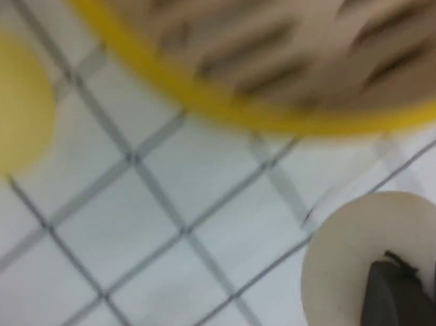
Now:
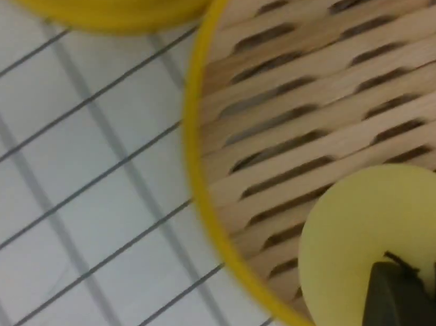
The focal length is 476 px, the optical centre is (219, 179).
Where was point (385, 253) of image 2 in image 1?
on the gripper
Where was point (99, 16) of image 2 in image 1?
out of view
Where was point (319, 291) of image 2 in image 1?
moved
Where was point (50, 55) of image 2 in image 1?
out of view
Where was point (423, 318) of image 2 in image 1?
on the gripper
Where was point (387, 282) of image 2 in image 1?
on the gripper
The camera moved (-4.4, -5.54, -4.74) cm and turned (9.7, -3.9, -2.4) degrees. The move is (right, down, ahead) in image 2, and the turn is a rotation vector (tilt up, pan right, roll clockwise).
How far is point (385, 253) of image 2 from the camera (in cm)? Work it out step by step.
Match in image 1: it moves with the camera, so can't triangulate
Estimated depth ≈ 11.6 cm
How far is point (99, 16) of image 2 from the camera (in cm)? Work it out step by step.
Match in image 1: out of view, so can't triangulate
Estimated depth ≈ 25.0 cm
